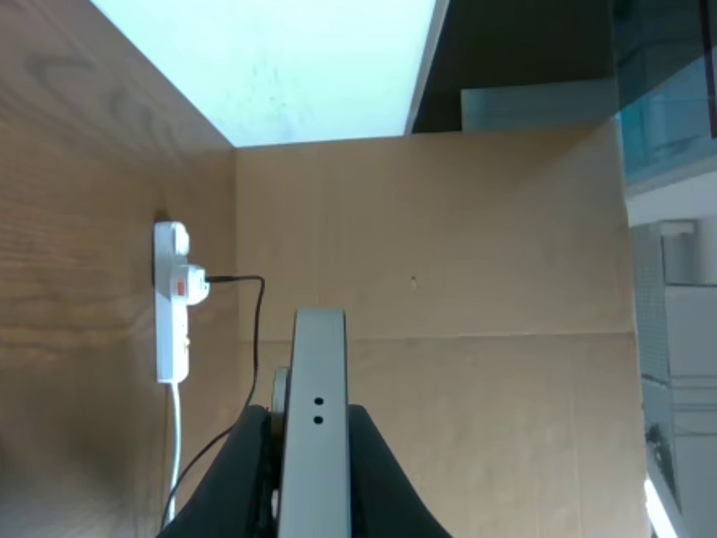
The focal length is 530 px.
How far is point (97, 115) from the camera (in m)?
0.550
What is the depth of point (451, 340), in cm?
104.9
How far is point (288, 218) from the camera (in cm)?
112.0
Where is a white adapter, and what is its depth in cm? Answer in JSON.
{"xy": [180, 285], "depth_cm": 66.2}
